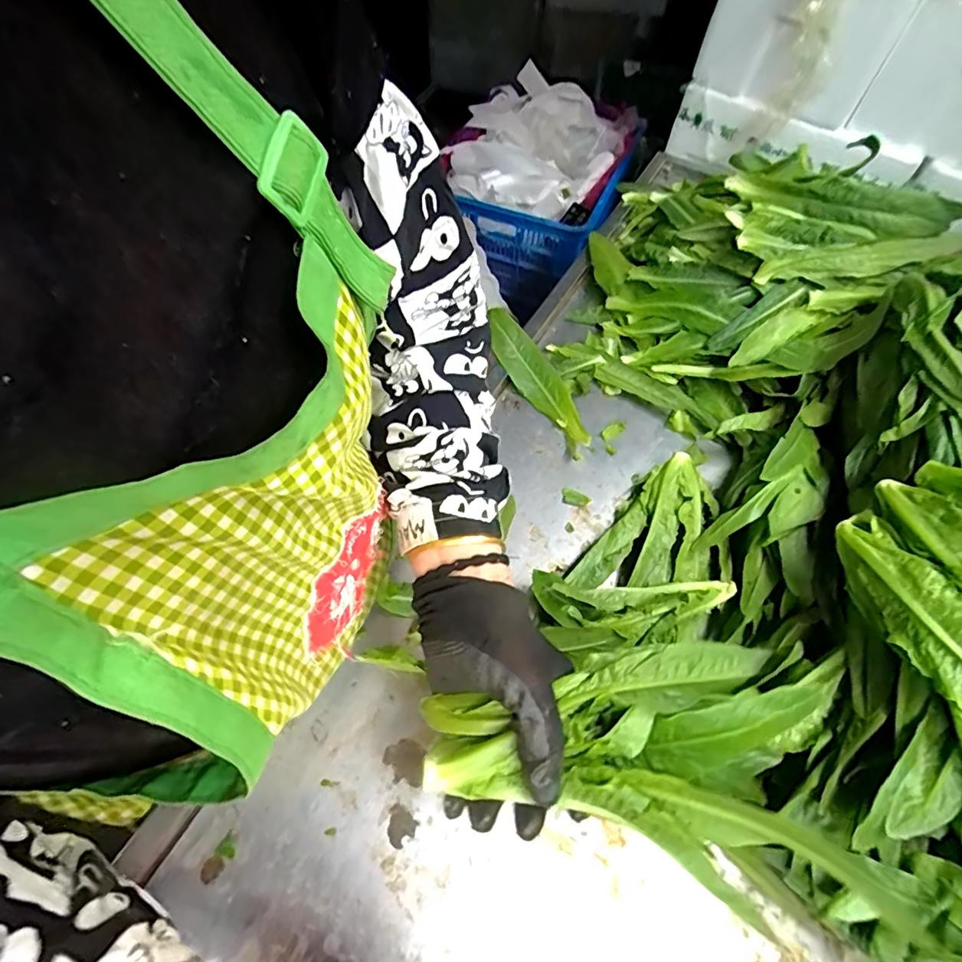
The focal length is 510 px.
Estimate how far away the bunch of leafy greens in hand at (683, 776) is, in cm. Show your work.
Edge pixels: (424, 702), (930, 920)
Actual size ≈ 29.8 cm
Size in the image = √((930 - 424)² + (920 - 702)²) = 551 px
Depth = focal length · actual size / size in the image = 510 · 29.8 / 551 = 27.6 cm
